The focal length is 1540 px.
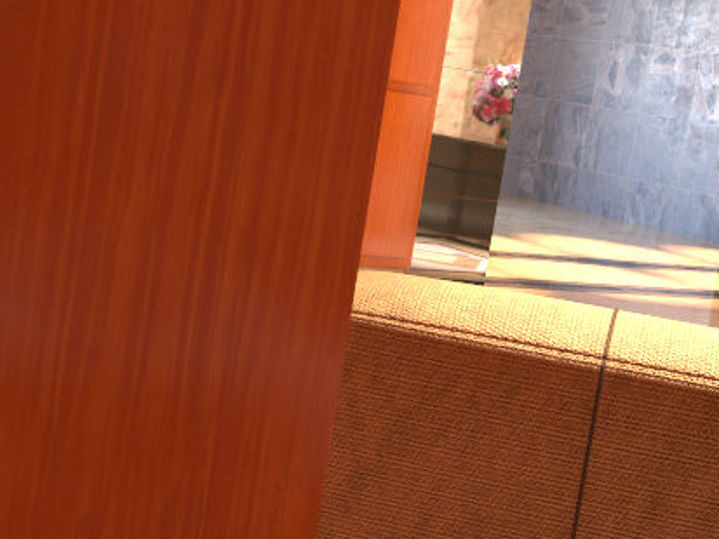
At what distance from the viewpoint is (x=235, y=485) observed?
0.46 meters

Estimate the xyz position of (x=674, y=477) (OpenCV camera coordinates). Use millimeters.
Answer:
(199, 131, 979)

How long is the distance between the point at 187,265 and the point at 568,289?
9.10 meters

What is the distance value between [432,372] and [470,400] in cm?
3

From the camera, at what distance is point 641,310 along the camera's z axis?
8975 millimetres

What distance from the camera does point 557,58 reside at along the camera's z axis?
17216mm

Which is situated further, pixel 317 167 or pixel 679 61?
pixel 679 61

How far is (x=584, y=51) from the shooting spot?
666 inches

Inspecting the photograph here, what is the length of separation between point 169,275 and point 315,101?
7cm

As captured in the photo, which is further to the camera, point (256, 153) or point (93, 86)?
point (256, 153)

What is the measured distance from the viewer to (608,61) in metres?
16.6

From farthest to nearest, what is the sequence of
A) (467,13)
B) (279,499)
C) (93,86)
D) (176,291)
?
(467,13)
(279,499)
(176,291)
(93,86)

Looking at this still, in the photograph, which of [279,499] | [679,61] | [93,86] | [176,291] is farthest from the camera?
[679,61]

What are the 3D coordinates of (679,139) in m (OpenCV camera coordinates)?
(3.26, -1.32, 15.75)

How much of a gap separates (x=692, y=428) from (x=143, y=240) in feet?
2.03

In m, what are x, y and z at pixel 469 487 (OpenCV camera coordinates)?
(0.07, 0.14, 1.01)

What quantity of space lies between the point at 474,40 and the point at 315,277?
6.84m

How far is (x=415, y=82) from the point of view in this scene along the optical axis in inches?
275

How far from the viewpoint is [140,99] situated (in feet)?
1.36

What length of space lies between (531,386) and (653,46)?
1557 centimetres

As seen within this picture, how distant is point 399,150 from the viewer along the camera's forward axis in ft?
23.0

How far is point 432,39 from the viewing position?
22.9 ft

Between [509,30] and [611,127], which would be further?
[611,127]
